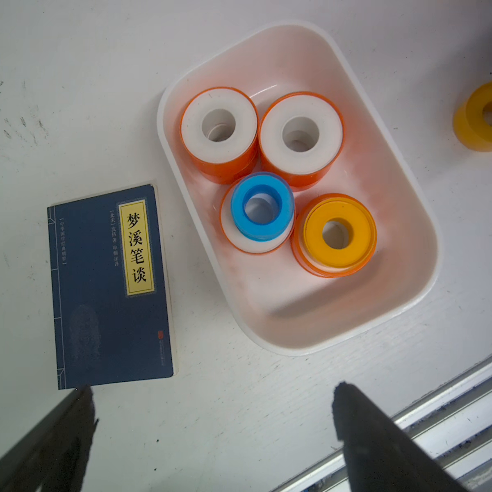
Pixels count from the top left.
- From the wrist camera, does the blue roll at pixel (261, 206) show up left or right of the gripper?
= right
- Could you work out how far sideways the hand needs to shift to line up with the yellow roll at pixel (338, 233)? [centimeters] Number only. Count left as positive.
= -10.8
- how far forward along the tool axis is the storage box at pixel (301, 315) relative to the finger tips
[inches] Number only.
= 5.6
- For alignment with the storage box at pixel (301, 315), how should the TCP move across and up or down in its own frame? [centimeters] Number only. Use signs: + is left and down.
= -7.5, 8.8
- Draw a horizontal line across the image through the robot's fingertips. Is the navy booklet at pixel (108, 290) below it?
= no
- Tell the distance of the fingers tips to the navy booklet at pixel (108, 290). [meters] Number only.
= 0.225
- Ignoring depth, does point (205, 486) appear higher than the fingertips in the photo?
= no
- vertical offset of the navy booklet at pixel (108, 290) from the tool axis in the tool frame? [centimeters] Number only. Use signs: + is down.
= 8.3
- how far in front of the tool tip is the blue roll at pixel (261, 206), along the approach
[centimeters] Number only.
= 18.0
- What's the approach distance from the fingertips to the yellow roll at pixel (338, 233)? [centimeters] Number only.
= 16.9
